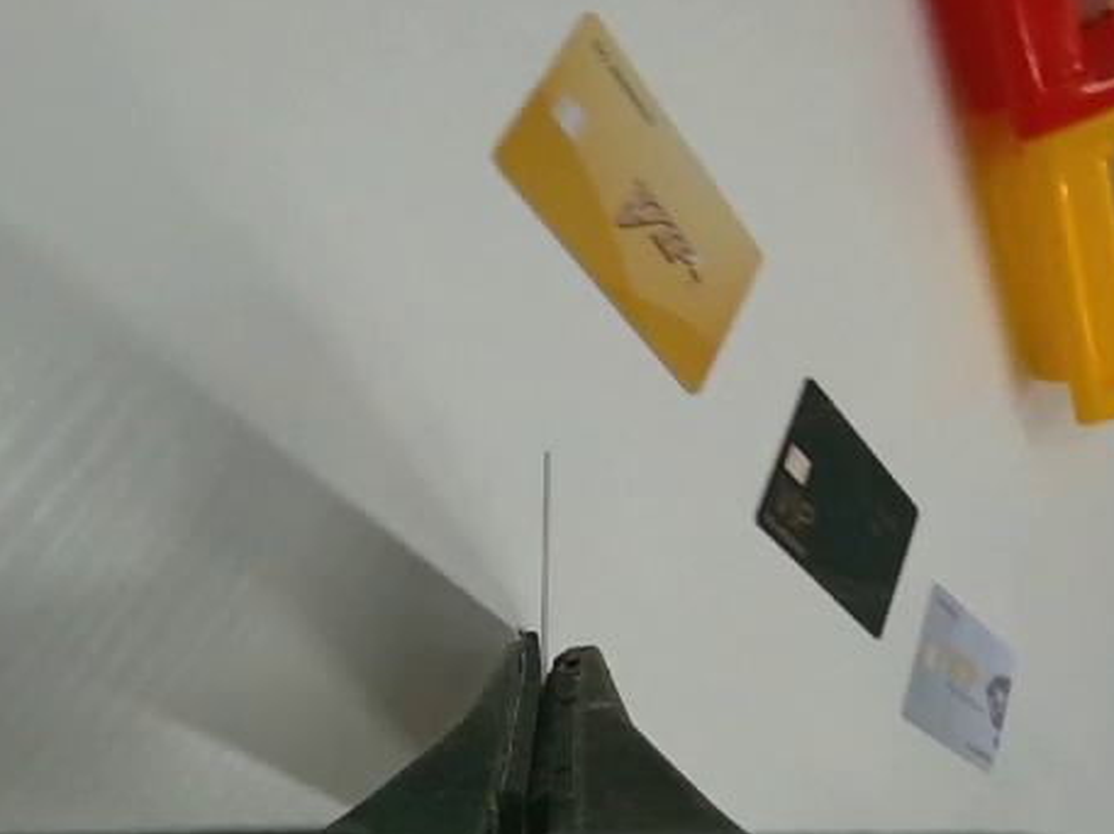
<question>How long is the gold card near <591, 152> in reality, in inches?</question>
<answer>I'd guess 3.3 in.</answer>
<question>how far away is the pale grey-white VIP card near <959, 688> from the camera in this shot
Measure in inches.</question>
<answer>That's 15.0 in.</answer>
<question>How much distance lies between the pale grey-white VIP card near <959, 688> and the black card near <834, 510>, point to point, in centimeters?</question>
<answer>11.6 cm</answer>
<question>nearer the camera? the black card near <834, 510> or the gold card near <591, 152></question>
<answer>The gold card is closer.</answer>
